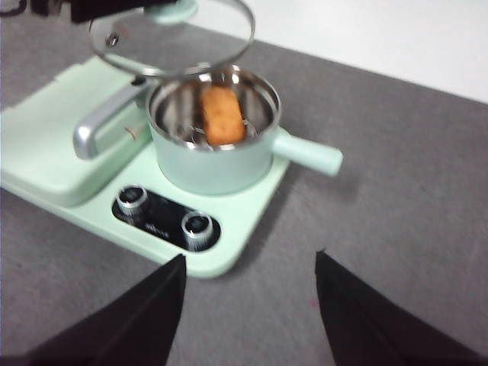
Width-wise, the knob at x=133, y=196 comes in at 0.032 metres.
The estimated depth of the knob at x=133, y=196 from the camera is 0.386 metres.
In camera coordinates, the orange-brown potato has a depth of 0.392 metres.
